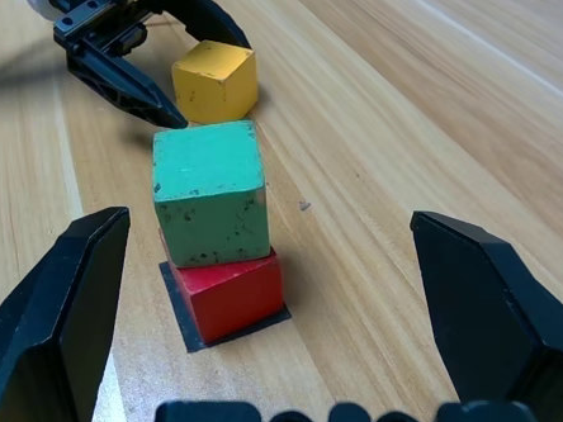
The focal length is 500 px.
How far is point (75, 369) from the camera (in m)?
0.089
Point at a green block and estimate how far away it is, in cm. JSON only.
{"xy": [208, 171], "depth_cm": 18.2}
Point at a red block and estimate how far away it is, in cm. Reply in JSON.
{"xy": [228, 297], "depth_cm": 20.5}
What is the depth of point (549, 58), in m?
0.337
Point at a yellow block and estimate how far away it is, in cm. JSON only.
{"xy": [214, 76], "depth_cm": 30.1}
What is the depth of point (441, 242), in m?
0.110
